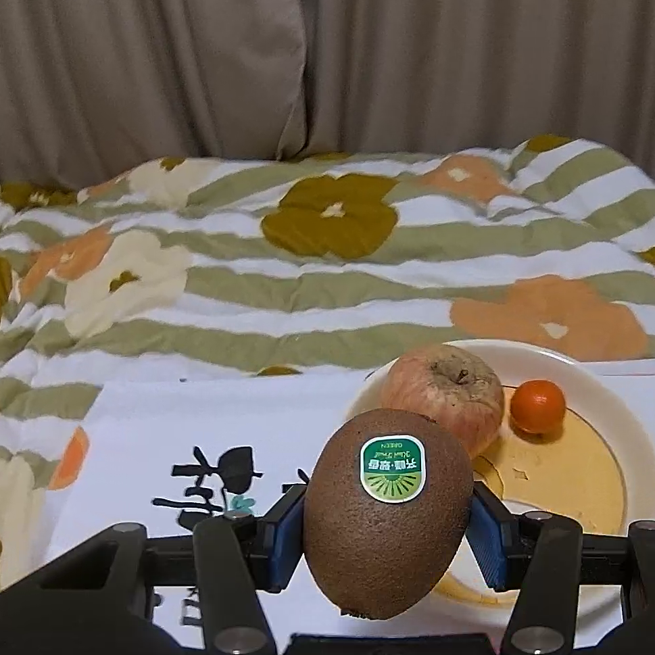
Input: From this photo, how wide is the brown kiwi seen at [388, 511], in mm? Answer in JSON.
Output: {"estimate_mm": 43}
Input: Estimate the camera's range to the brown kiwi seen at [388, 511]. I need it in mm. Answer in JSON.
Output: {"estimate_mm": 121}
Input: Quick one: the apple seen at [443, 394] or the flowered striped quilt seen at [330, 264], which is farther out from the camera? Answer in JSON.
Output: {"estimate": "flowered striped quilt"}
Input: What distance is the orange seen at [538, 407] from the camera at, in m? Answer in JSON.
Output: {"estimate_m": 0.299}
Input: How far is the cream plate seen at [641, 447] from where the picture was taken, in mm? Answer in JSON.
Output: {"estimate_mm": 279}
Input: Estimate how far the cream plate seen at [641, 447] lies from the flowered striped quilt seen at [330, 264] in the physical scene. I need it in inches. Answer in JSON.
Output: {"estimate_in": 24.8}
